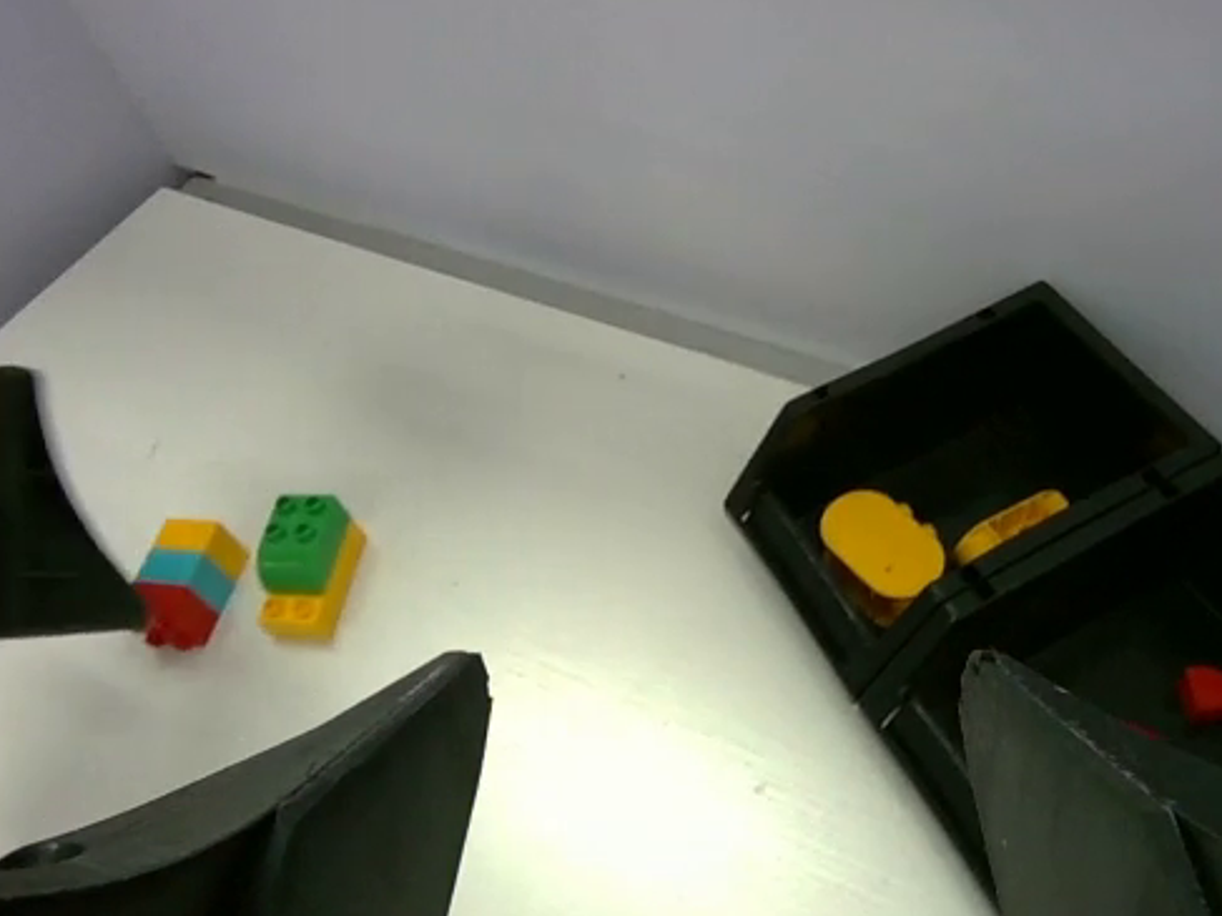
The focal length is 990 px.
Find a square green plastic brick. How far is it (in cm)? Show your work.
Position in the image: (307, 528)
Edge pixels: (283, 593), (318, 496)
Size in pixels = √((318 − 283)² + (593 − 496)²) = 103 px
Actual size ≈ 5.1 cm
Distance = focal length × actual size / size in pixels = 990 × 5.1 / 103 = 49.0 cm
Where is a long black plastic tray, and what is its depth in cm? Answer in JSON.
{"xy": [1014, 402], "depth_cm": 51.5}
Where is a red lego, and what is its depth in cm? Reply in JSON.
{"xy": [1215, 696], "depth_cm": 40.8}
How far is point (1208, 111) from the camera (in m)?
0.374
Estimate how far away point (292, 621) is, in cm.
48.4
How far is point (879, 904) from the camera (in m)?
0.395
